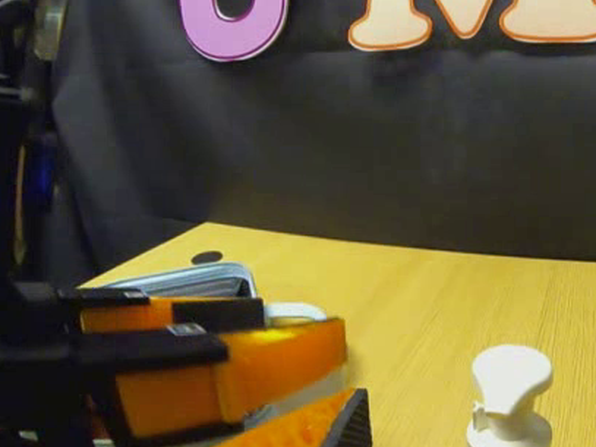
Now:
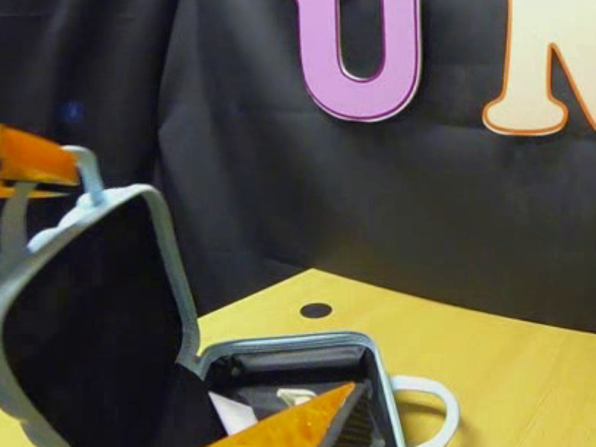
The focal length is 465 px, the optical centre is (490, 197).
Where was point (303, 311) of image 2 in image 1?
[194, 260]
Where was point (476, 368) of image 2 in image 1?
[362, 297]
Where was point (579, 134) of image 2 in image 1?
[445, 44]
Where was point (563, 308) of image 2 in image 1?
[449, 230]
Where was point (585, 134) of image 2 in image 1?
[450, 43]
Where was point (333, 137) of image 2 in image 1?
[213, 82]
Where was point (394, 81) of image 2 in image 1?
[264, 15]
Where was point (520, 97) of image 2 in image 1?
[384, 14]
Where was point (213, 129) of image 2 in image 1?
[104, 94]
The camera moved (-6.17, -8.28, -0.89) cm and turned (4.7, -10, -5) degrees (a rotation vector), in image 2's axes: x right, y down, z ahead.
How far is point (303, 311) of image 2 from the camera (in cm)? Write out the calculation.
Same point in image 1: (194, 260)
Lens distortion: too large to triangulate
Depth by eye ≈ 73.8 cm
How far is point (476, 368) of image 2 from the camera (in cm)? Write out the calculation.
Same point in image 1: (362, 297)
Lens distortion: too large to triangulate
Depth by eye ≈ 60.2 cm
